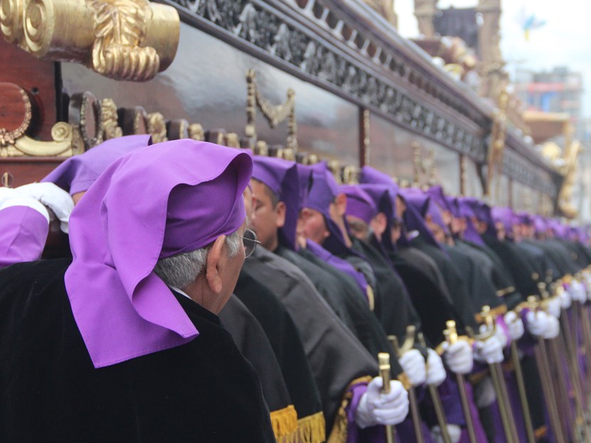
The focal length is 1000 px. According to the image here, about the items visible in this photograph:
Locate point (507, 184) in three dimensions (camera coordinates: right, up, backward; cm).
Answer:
(382, 66, -1804)

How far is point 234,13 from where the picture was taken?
5.17m

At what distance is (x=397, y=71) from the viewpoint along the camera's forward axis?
8893 millimetres

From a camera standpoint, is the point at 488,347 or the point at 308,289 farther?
the point at 488,347

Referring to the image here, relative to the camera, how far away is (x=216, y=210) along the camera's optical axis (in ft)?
7.02

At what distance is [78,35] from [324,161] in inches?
99.7

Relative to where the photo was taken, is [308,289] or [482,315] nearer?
[308,289]

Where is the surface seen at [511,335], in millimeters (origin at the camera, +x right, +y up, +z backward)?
(1710, -904, -7921)

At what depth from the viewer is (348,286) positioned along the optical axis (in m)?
4.56

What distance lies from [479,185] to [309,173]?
10.4 meters

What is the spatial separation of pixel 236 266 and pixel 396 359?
7.96 ft

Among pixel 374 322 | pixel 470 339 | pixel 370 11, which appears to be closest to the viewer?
pixel 374 322

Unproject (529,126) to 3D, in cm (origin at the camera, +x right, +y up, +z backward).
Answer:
(621, 253, -2643)

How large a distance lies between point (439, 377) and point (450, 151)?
7153mm

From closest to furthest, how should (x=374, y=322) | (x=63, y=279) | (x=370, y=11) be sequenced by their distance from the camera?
(x=63, y=279) < (x=374, y=322) < (x=370, y=11)

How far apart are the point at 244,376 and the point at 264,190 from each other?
82.2 inches

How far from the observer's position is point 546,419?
9.32 m

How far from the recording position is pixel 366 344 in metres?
4.46

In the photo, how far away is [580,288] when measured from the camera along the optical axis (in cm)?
1218

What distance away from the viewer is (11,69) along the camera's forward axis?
11.7ft

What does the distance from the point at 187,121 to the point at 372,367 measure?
1414 mm

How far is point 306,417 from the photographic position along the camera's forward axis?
3565 millimetres
